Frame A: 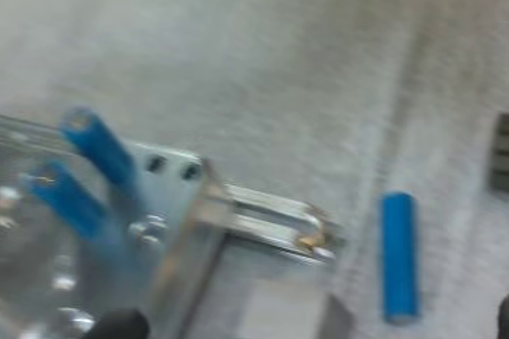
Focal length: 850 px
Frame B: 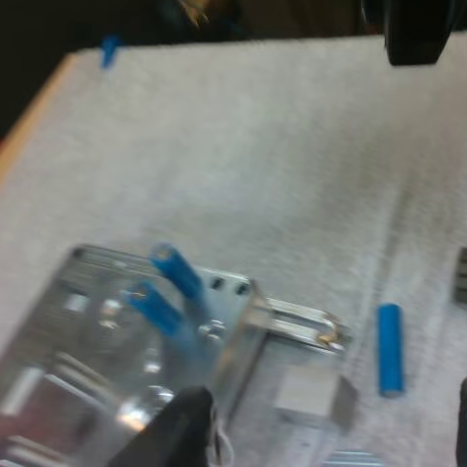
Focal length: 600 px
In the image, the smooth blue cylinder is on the right.
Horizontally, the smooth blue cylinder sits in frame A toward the right.
